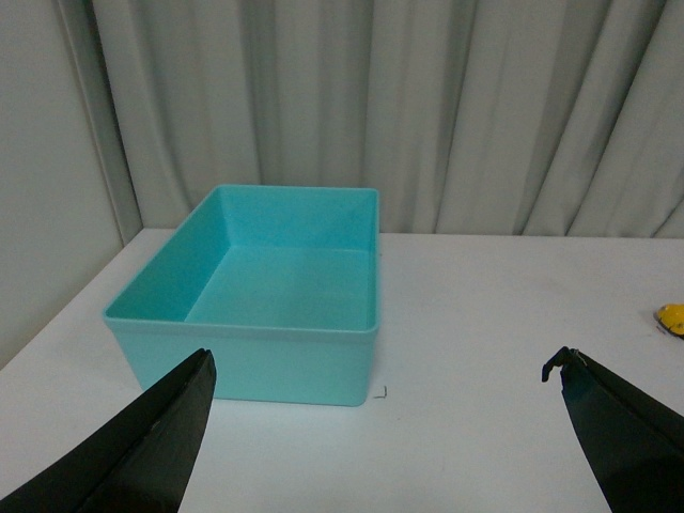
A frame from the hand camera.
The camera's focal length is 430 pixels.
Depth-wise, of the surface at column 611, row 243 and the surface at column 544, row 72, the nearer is the surface at column 544, row 72.
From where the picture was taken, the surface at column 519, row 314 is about 21.2 inches away.
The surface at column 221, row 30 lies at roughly 20.9 inches from the camera.
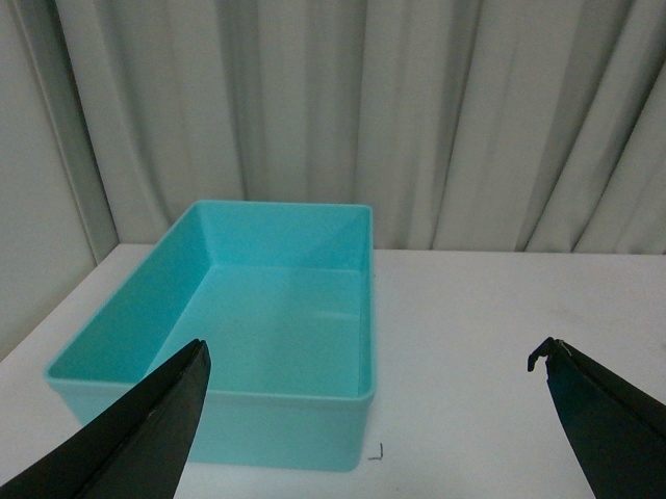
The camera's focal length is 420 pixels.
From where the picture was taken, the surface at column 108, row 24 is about 17.6 inches away.
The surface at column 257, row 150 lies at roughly 21.0 inches from the camera.
